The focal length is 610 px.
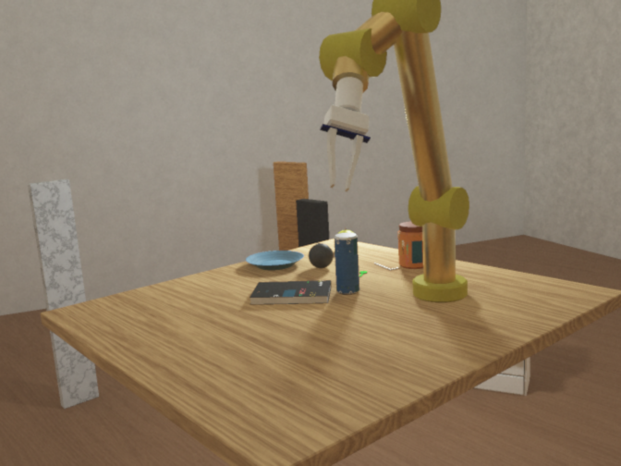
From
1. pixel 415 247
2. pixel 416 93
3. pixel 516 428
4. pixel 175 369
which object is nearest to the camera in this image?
pixel 175 369

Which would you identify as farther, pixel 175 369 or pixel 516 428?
pixel 516 428

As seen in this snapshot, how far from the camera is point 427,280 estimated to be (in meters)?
1.337

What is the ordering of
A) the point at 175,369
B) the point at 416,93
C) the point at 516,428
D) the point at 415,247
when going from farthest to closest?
1. the point at 516,428
2. the point at 415,247
3. the point at 416,93
4. the point at 175,369

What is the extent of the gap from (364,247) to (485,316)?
2.140ft

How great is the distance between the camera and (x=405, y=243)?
1.561 m

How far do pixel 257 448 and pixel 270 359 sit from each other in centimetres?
28.2

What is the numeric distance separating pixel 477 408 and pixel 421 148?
1.669 meters

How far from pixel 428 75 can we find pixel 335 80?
0.589ft

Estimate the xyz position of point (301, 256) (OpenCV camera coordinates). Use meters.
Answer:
(-0.024, 0.065, 1.678)

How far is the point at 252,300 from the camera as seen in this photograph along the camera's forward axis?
4.454ft

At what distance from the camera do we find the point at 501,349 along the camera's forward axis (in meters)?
1.060

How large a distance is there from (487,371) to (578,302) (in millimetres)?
370

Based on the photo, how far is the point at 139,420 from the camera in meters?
2.586

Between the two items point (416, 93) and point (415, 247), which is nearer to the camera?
point (416, 93)

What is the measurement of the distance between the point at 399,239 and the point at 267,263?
37.2 centimetres

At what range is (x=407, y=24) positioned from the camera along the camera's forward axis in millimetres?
1125

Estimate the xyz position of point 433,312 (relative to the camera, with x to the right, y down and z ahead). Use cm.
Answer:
(24.8, 16.0, 125.5)

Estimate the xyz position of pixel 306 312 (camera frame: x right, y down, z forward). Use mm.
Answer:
(-9, 166, 1293)

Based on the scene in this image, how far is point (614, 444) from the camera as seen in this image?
2.275 m

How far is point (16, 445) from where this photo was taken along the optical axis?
7.962ft

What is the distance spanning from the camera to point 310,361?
104.3cm
